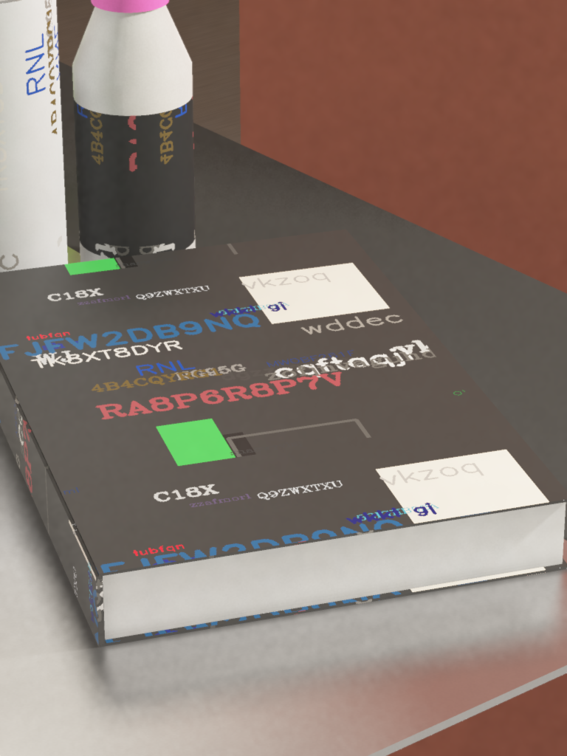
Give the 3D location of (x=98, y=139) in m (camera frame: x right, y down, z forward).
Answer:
(-0.072, -0.093, 0.952)

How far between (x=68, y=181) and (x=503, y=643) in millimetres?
415

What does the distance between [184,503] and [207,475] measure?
0.02 metres

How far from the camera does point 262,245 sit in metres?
0.96

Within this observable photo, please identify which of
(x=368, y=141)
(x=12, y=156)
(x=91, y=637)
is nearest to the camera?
(x=91, y=637)

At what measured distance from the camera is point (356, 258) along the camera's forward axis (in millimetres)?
946

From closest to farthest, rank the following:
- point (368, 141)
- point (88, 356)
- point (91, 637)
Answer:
1. point (91, 637)
2. point (88, 356)
3. point (368, 141)

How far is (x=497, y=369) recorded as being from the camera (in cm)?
92.4

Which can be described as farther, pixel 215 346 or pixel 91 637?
pixel 215 346

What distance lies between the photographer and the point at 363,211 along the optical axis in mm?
1062

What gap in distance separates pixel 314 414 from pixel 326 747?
6.23 inches

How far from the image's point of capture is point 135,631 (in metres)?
0.75

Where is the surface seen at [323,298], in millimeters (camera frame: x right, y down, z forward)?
(15, -30, 912)

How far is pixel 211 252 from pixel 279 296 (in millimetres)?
49

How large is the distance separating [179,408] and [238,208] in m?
0.25

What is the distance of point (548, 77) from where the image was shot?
1187mm

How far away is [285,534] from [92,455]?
0.267 feet

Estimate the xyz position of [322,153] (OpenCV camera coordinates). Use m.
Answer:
(0.022, -0.124, 1.346)

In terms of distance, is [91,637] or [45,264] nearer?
[91,637]

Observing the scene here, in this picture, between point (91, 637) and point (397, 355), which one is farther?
point (397, 355)

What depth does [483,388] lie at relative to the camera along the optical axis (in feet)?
2.98

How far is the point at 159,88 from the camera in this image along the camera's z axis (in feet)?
3.09

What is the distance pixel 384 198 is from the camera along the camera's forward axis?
1315 millimetres
